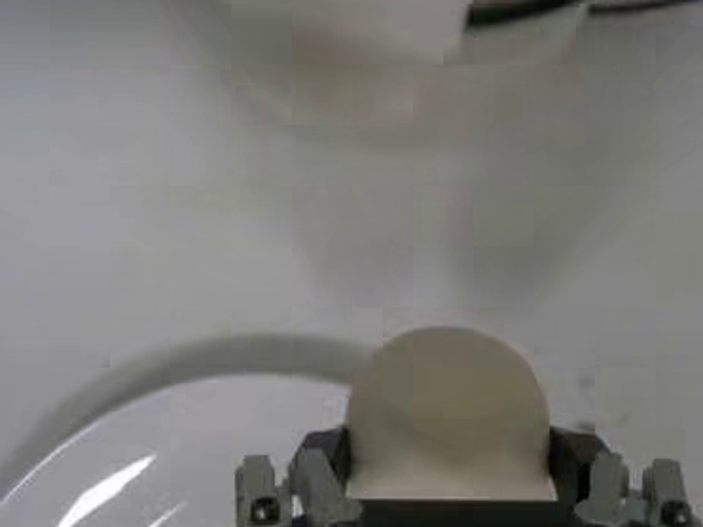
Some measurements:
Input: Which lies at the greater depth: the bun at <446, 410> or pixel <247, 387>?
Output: Pixel <247, 387> is deeper.
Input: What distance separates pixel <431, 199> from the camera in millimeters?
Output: Maybe 422 mm.
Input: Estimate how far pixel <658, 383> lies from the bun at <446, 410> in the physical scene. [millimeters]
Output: 275 mm or so.
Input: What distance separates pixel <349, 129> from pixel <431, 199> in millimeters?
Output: It's about 73 mm.
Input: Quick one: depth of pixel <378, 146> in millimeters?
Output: The camera is 428 mm from pixel <378, 146>.
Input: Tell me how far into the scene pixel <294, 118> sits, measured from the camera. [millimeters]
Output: Around 429 mm.
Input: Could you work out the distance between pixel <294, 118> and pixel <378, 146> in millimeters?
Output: It's about 59 mm.
